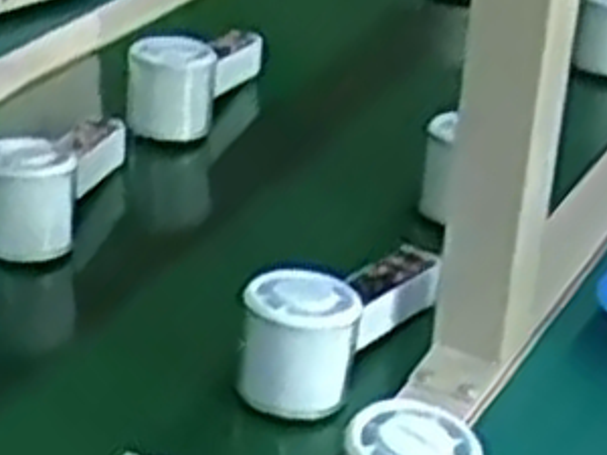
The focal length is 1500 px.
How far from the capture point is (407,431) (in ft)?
2.066

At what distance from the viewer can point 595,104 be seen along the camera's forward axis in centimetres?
110.6

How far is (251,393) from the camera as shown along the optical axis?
2.428 ft

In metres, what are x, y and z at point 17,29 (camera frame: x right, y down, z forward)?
(-0.230, -0.159, 1.209)

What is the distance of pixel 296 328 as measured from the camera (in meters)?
0.716

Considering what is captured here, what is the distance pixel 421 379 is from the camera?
76.9 centimetres

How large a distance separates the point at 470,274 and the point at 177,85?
0.945ft

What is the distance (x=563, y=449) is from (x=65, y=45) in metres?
0.676

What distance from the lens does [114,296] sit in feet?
3.149

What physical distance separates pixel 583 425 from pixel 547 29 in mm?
198

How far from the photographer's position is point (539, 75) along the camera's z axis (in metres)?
0.704

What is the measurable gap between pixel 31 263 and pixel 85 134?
12.5 cm

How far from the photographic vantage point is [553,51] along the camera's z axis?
0.693 m

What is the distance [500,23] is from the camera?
71.9cm

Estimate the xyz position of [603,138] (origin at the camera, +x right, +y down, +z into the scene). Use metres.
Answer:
(0.222, -0.065, 1.124)

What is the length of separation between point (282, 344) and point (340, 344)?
2.9cm

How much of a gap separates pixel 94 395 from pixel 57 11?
0.452 metres

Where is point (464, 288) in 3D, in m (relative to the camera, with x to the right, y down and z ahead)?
(0.085, 0.032, 0.800)
